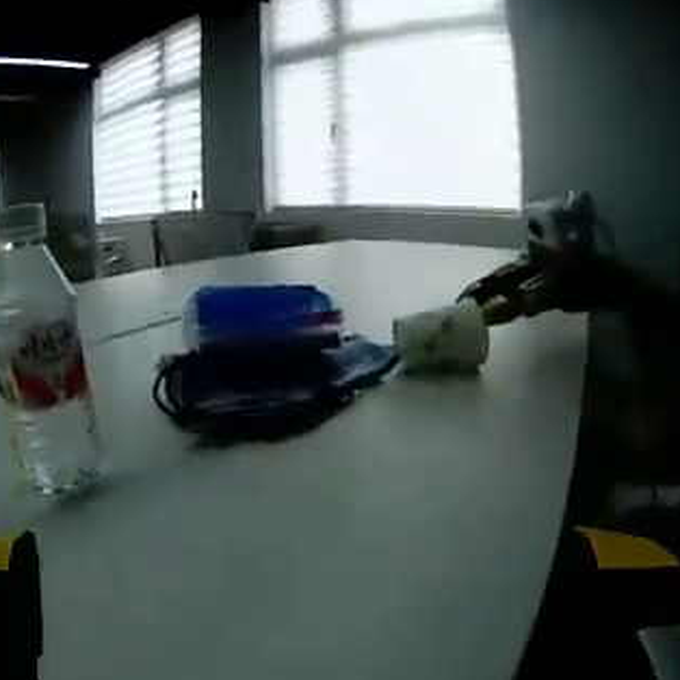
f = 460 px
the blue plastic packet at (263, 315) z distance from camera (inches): 16
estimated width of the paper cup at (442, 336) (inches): 2
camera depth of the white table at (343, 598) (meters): 0.18
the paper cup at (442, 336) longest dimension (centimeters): 10
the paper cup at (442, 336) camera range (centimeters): 43
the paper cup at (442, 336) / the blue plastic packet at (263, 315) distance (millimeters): 172
